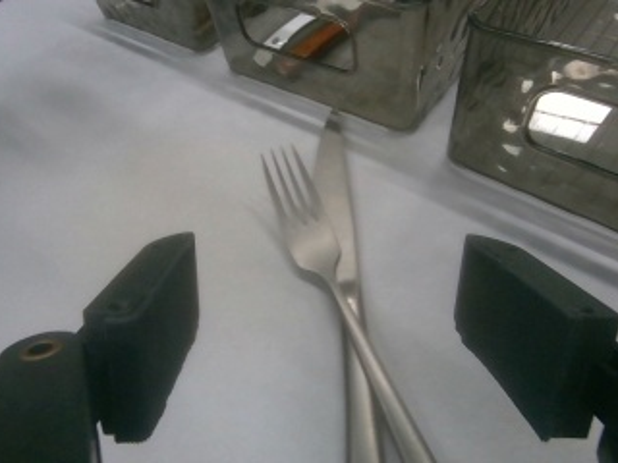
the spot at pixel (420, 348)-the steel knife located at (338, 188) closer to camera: The spot at pixel (420, 348)
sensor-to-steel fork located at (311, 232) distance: 211 millimeters
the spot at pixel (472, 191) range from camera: 216 millimeters
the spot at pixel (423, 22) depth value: 190 millimeters
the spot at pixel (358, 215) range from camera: 218 millimeters
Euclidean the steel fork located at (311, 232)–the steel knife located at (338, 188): 32 millimeters
